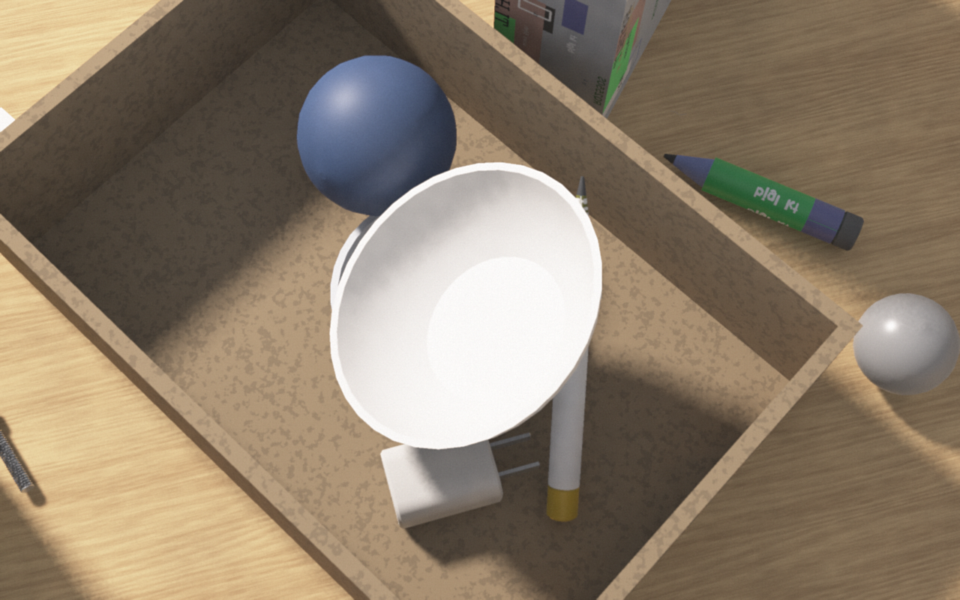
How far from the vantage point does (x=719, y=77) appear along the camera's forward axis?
61.7 centimetres

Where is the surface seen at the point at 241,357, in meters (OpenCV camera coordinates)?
(-0.102, 0.025, 0.559)

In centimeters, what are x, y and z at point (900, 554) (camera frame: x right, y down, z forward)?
(17.4, 10.5, 53.7)

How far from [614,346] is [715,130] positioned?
0.120 m

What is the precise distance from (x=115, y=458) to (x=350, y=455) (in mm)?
99

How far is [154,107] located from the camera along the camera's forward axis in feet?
1.897

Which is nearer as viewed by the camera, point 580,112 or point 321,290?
point 580,112

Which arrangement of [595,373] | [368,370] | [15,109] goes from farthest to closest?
[15,109] → [595,373] → [368,370]

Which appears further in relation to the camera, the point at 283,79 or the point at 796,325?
the point at 283,79

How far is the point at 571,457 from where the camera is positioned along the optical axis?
1.706ft

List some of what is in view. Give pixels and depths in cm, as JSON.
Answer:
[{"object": "plug", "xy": [445, 479], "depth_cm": 51.9}, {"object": "ball", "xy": [375, 133], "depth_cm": 51.2}]

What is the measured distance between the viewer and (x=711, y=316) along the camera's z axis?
22.43 inches

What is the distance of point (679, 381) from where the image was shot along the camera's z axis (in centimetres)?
55.9

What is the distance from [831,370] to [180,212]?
0.296m

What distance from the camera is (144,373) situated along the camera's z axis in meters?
0.481

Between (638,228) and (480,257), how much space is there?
0.251 ft

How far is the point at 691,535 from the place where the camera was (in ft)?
1.765

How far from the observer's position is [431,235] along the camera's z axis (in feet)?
1.730
